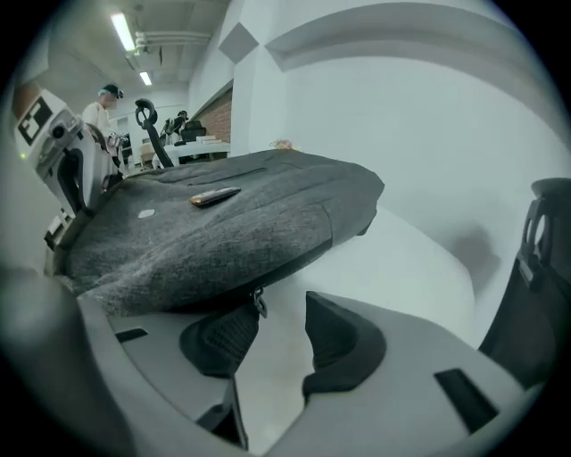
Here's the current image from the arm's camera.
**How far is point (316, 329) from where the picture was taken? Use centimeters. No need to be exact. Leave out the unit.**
8

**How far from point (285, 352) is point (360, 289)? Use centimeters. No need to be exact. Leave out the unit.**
11

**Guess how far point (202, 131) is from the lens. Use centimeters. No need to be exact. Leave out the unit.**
210

